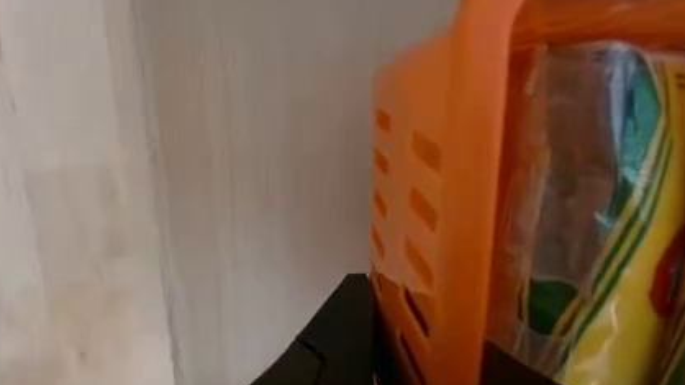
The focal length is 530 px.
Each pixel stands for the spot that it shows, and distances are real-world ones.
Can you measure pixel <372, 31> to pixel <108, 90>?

Roughly 13.4cm.

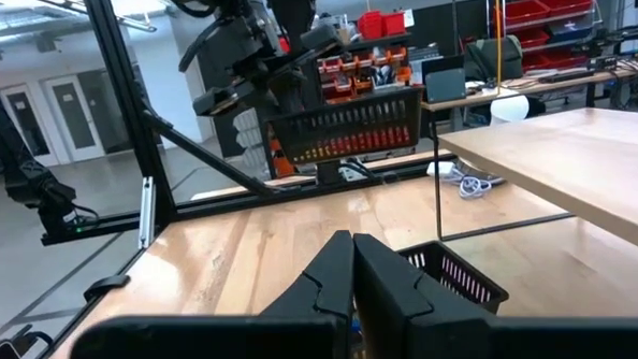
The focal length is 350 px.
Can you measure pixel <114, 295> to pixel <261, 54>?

Roughly 39.8cm.

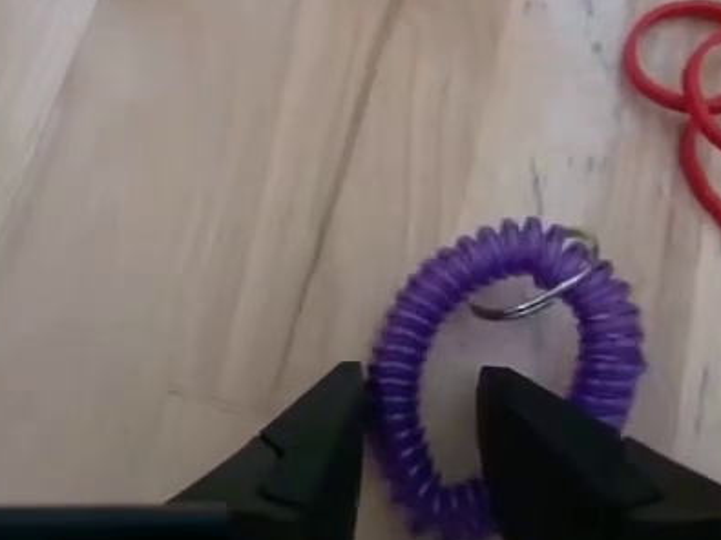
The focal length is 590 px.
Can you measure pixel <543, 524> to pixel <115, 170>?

Roughly 8.9cm.

